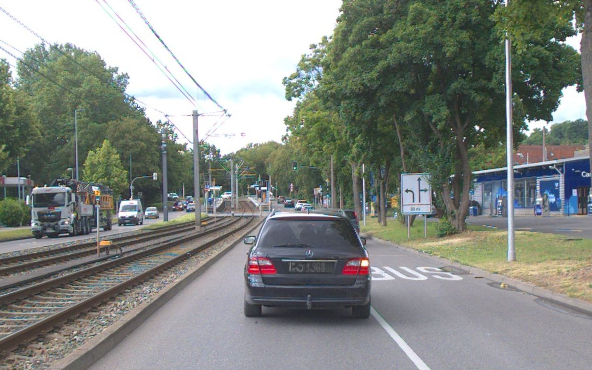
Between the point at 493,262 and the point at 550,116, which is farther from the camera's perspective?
the point at 550,116

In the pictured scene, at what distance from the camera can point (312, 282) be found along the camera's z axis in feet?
33.5

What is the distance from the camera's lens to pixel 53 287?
48.2ft

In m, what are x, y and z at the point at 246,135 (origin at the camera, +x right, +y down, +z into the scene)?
(-3.21, -3.10, 52.80)

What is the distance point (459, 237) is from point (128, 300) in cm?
1984

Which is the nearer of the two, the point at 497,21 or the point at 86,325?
the point at 86,325

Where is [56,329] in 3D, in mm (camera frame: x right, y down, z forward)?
(-2913, 1667, 9684)

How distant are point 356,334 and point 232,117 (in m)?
43.6

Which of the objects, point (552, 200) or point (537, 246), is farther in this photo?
point (552, 200)

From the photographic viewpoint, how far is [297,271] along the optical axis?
10.2m

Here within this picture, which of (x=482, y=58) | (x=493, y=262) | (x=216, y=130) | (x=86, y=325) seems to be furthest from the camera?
(x=216, y=130)

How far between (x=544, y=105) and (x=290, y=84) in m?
37.3

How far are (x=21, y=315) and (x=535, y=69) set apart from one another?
22.2 meters

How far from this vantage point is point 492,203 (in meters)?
75.4

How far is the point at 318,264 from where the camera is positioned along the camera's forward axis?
33.6 feet

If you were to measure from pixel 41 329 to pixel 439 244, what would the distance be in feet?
67.9

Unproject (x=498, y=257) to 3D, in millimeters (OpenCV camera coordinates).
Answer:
(5373, 1833, 21145)

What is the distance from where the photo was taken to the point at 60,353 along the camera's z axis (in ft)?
25.9

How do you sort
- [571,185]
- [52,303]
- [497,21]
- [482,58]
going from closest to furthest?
[52,303] → [497,21] → [482,58] → [571,185]

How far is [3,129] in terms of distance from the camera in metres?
46.1

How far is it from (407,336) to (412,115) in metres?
20.6

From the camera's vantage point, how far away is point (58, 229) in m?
49.9

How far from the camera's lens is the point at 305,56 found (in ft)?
223
